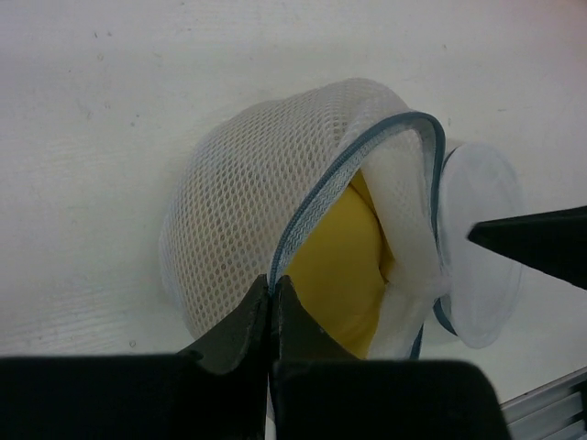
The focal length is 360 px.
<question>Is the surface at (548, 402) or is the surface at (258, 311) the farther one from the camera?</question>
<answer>The surface at (548, 402)</answer>
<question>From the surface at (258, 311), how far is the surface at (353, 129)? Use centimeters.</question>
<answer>9.4 cm</answer>
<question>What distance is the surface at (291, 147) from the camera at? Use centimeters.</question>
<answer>16.4 cm</answer>
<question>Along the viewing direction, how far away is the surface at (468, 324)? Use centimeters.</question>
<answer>29.2 cm</answer>
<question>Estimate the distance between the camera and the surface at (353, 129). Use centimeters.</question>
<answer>15.9 cm</answer>
